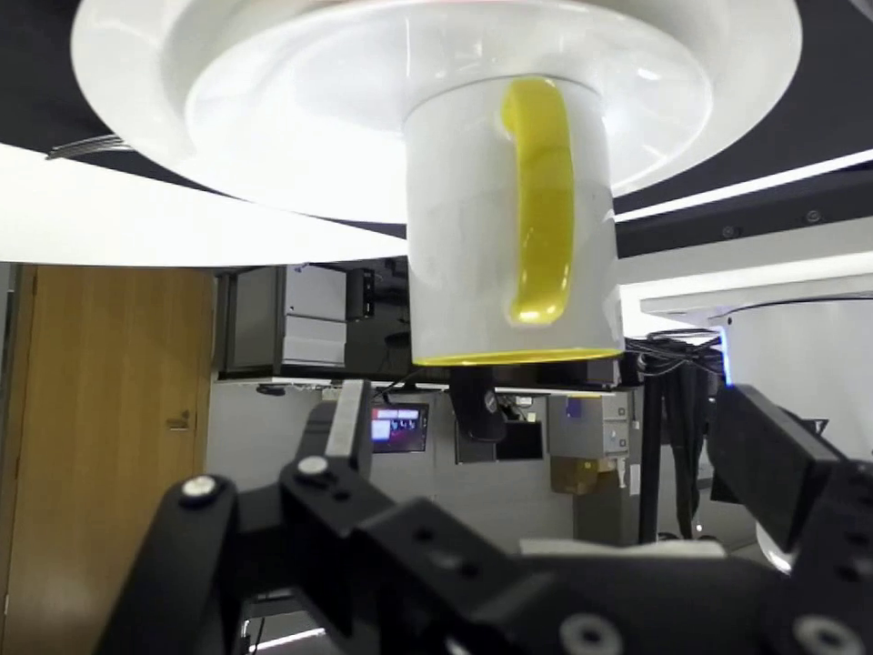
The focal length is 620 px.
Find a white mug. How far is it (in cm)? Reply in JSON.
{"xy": [512, 228], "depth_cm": 19.7}
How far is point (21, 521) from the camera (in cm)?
313.9
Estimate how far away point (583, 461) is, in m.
5.38
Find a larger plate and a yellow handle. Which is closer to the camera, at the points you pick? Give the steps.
Larger plate: at (262, 92), depth ≈ 21.3 cm
Yellow handle: at (532, 105), depth ≈ 19.2 cm
Comparison: 19.2 < 21.3
Closer: yellow handle
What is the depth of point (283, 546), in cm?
11.2
